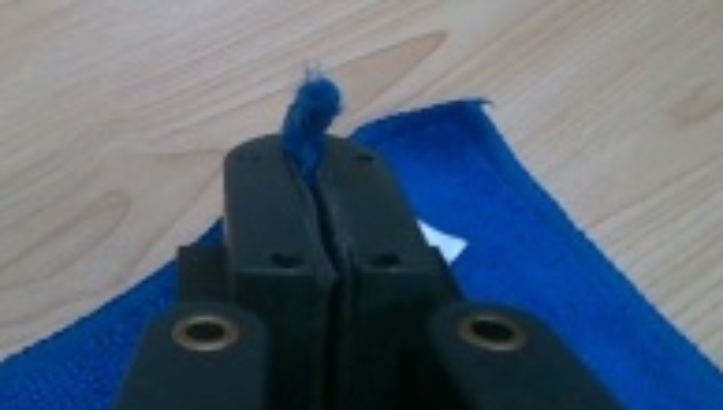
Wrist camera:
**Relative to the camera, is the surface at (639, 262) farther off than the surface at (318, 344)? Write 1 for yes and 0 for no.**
1

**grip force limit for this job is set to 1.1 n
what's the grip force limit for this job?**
1.1 n

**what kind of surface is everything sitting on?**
a light wood-look surface

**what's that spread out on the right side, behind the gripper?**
a blue cloth

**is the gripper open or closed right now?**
nearly closed

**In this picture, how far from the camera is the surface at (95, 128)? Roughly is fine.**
18 centimetres.

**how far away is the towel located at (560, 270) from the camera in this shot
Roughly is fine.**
19 centimetres.

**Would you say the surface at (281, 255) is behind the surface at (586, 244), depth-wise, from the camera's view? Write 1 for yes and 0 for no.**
0

